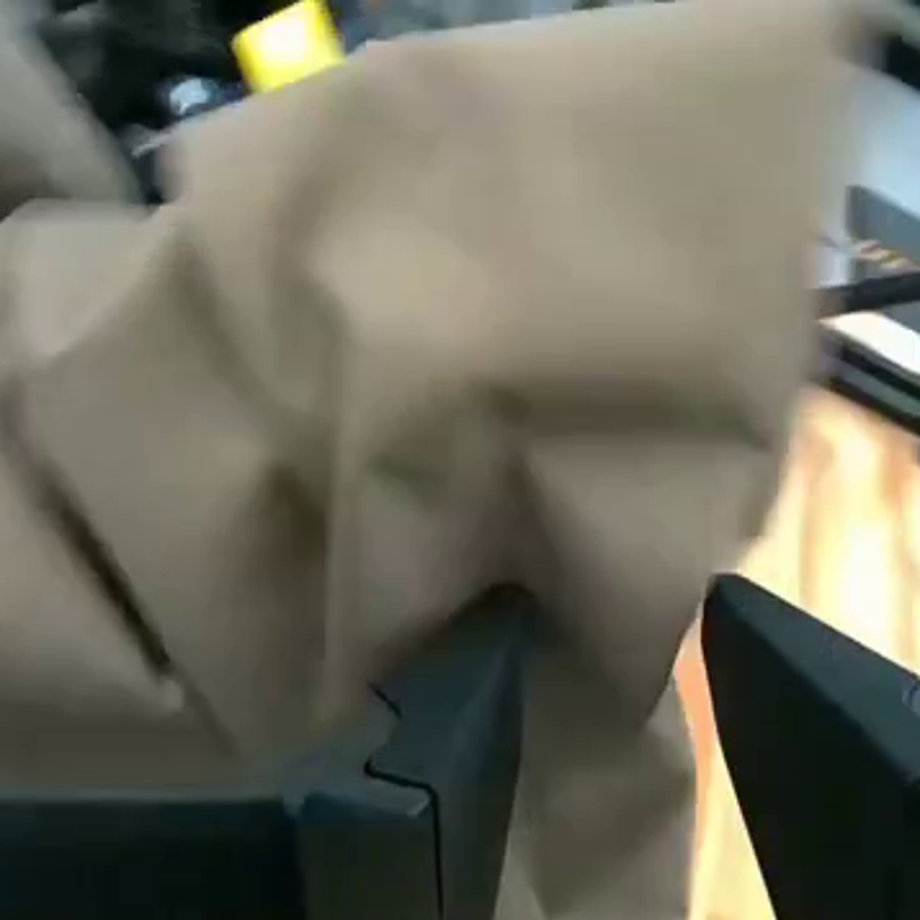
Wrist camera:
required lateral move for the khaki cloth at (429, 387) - left
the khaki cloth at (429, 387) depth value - 0.091 metres
